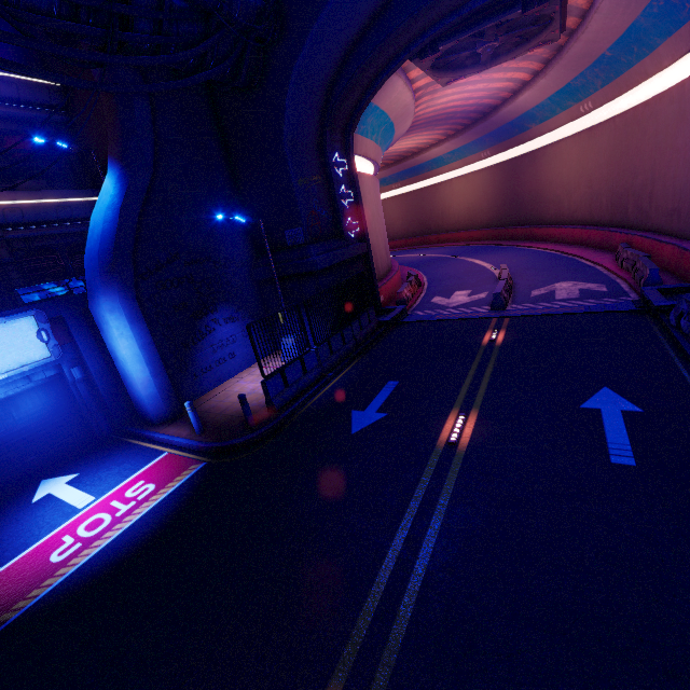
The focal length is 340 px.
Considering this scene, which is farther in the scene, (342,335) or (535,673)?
(342,335)

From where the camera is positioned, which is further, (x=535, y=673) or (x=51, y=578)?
(x=51, y=578)

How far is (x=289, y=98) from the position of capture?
1235 cm

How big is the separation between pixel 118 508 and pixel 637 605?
9.82 metres

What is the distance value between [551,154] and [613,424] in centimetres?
2889

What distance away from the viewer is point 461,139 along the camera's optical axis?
3562 cm

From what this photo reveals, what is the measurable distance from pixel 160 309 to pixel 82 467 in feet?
17.5

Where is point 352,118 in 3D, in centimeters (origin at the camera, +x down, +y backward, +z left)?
(-1045, -1589, -32)

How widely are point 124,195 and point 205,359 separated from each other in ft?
19.7

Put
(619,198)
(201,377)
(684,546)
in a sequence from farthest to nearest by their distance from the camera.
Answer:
(619,198), (201,377), (684,546)

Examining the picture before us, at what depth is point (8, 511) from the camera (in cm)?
903

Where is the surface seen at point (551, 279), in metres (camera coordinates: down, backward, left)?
(-3.56, -18.81, -11.26)

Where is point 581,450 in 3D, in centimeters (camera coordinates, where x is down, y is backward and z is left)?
(207, -679, -466)

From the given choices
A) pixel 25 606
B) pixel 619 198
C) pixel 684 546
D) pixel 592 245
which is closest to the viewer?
pixel 684 546

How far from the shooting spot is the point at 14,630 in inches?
226

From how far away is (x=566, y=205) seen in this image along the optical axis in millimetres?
27250

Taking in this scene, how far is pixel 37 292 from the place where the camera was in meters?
11.1

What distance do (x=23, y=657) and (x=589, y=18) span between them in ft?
86.5

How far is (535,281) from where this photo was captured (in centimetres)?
1909

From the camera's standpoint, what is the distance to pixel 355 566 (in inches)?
217

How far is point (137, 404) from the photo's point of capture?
11.8 m

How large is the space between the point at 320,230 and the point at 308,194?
1481mm

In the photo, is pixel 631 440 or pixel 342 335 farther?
pixel 342 335
